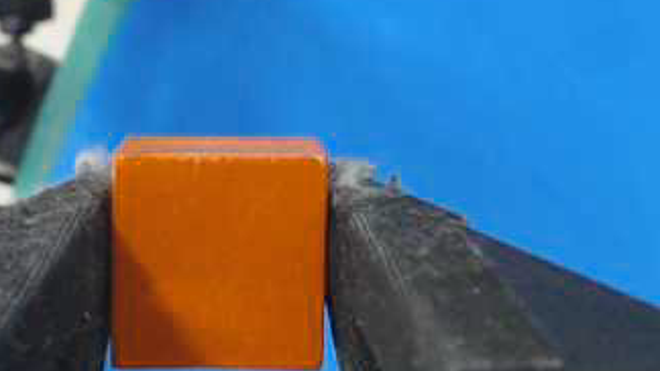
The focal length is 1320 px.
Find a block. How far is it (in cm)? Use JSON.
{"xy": [221, 251], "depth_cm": 13.8}
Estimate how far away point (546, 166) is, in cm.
41.8
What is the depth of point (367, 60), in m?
0.426
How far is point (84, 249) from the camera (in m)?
0.129
